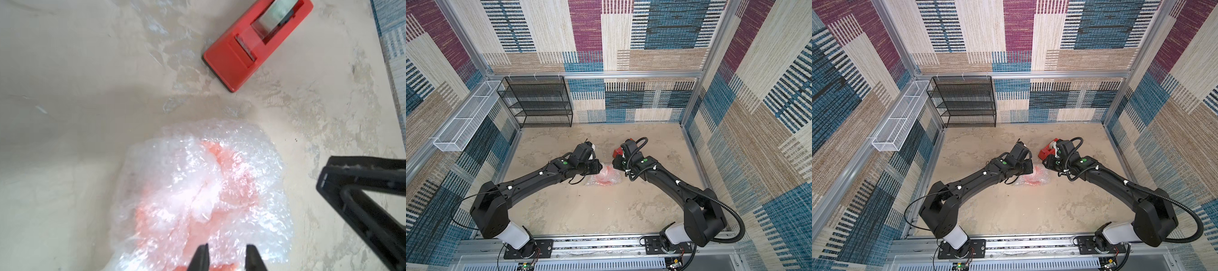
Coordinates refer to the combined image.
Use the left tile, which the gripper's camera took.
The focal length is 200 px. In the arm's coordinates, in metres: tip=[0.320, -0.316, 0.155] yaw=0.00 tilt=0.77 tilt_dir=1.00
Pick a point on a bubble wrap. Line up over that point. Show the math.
Bubble wrap: at (249, 206)
Where the gripper would land: (186, 205)
Gap right in the picture ≈ 0.060 m
Gap up in the picture ≈ -0.005 m
Picture right, in the arm's axes = (cos(yaw), sin(yaw)) = (cos(0.00), sin(0.00)) = (1.000, 0.000)
Picture up, in the arm's axes = (-sin(yaw), cos(yaw)) = (0.000, 1.000)
Move = gap right * picture right + gap up * picture up = 0.060 * (1.000, 0.000) + (-0.005) * (0.000, 1.000) = (0.060, -0.005) m
Target = tip + move = (0.320, -0.316) + (0.060, -0.005) = (0.380, -0.321) m
Distance to move = sqrt(0.060^2 + (-0.005)^2) = 0.060 m
Already lined up (within 0.02 m)? 0.060 >= 0.02, so no
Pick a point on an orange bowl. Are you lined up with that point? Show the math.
Orange bowl: at (220, 154)
Where the gripper would land: (186, 205)
Gap right in the picture ≈ 0.031 m
Gap up in the picture ≈ 0.039 m
Picture right, in the arm's axes = (cos(yaw), sin(yaw)) = (cos(0.00), sin(0.00)) = (1.000, 0.000)
Picture up, in the arm's axes = (-sin(yaw), cos(yaw)) = (0.000, 1.000)
Move = gap right * picture right + gap up * picture up = 0.031 * (1.000, 0.000) + 0.039 * (0.000, 1.000) = (0.031, 0.039) m
Target = tip + move = (0.320, -0.316) + (0.031, 0.039) = (0.351, -0.277) m
Distance to move = sqrt(0.031^2 + 0.039^2) = 0.050 m
Lined up (within 0.02 m)? 0.050 >= 0.02, so no
